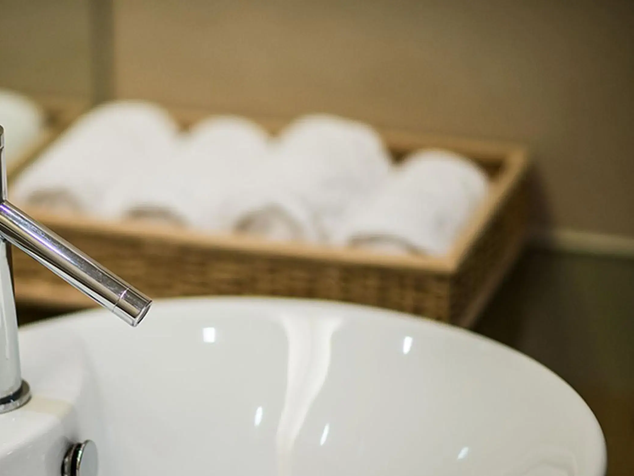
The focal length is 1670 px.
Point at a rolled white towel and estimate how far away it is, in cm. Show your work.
Pixel: (195, 176)
Edge pixels: (107, 216), (267, 138)
Span in pixels = sqrt((267 - 107)^2 + (216 - 138)^2) = 178 px
Physical span ≈ 15.5 cm
Depth = focal length * physical span / span in pixels = 1670 * 15.5 / 178 = 145.4 cm
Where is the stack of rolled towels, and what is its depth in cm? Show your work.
Pixel: (257, 181)
Edge pixels: (25, 170), (482, 199)
Span in pixels = sqrt((482 - 25)^2 + (199 - 170)^2) = 458 px
Physical span ≈ 40.0 cm
Depth = focal length * physical span / span in pixels = 1670 * 40.0 / 458 = 145.9 cm
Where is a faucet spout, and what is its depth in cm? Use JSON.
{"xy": [70, 264], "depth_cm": 94.3}
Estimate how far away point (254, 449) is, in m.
1.079
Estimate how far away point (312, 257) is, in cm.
129.7
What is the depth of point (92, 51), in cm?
171.2
